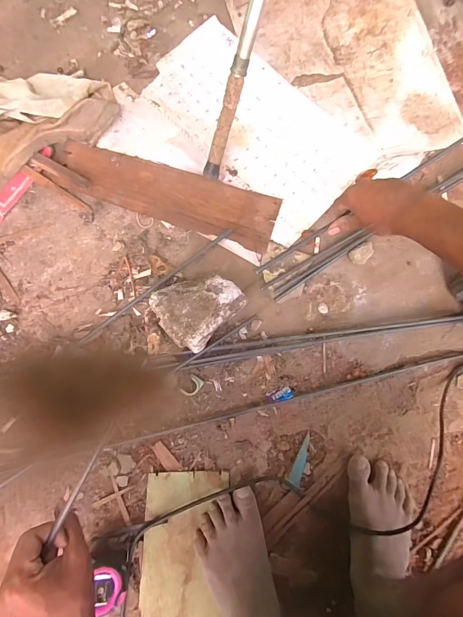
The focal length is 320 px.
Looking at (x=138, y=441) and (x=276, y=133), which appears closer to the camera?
(x=138, y=441)

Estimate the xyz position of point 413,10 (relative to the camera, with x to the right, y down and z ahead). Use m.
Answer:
(0.368, -0.605, 0.658)

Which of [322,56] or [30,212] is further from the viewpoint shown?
[322,56]

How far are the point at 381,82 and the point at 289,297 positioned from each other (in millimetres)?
467

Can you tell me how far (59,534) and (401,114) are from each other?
0.844 m

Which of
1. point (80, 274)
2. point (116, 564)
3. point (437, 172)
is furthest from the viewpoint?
point (437, 172)

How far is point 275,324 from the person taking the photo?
1.843ft

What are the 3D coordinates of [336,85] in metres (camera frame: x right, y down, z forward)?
(0.200, -0.425, 0.616)

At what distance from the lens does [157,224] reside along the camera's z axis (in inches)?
22.55

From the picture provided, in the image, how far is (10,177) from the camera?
567 millimetres

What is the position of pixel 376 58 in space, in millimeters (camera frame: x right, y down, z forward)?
(286, -494, 640)

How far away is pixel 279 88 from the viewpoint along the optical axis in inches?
24.33

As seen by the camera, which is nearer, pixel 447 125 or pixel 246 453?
pixel 246 453

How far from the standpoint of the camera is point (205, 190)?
0.582 metres

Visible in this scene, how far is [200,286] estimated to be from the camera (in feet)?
1.647

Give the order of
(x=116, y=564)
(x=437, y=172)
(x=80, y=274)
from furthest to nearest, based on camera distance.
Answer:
(x=437, y=172)
(x=80, y=274)
(x=116, y=564)

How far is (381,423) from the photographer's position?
0.545 metres

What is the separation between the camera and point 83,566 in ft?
1.136

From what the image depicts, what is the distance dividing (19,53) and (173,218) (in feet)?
1.456

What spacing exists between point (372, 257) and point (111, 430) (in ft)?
1.775

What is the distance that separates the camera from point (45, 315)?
1.789 feet

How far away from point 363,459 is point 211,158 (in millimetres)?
560

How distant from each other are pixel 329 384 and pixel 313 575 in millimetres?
304
